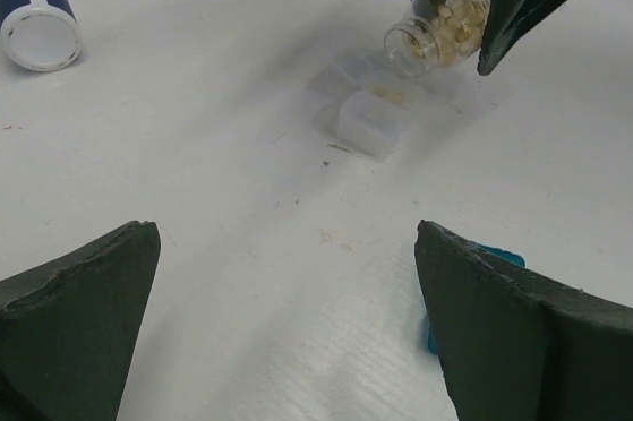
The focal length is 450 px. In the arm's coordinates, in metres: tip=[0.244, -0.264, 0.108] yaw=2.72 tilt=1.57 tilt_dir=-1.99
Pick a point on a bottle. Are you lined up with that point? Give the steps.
Bottle: at (439, 32)
Where the gripper would land, going straight down: (276, 330)
Offset right in the image ≈ 0.091 m
Offset up in the image ≈ 0.153 m
Image right, in the arm's axes = (cos(yaw), sin(yaw)) = (cos(2.72), sin(2.72)) = (-0.912, 0.409)
Image up, in the arm's axes = (-sin(yaw), cos(yaw)) = (-0.409, -0.912)
Move = offset right × image right + offset up × image up = 0.091 × (-0.912, 0.409) + 0.153 × (-0.409, -0.912) = (-0.146, -0.102) m
Target = tip + move = (0.244, -0.264) + (-0.146, -0.102) = (0.098, -0.366) m
Distance to move = √((-0.146)² + (-0.102)²) = 0.178 m
Lined up (within 0.02 m)? 0.178 ≥ 0.02, so no
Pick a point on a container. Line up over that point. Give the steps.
Container: at (40, 33)
Where the gripper would land, going straight down: (276, 330)
Offset right in the image ≈ -0.166 m
Offset up in the image ≈ 0.183 m
Image right, in the arm's axes = (cos(yaw), sin(yaw)) = (cos(2.72), sin(2.72)) = (-0.912, 0.409)
Image up, in the arm's axes = (-sin(yaw), cos(yaw)) = (-0.409, -0.912)
Move = offset right × image right + offset up × image up = -0.166 × (-0.912, 0.409) + 0.183 × (-0.409, -0.912) = (0.077, -0.235) m
Target = tip + move = (0.244, -0.264) + (0.077, -0.235) = (0.321, -0.499) m
Distance to move = √(0.077² + (-0.235)²) = 0.247 m
Lined up already (within 0.02 m)? 0.247 ≥ 0.02, so no
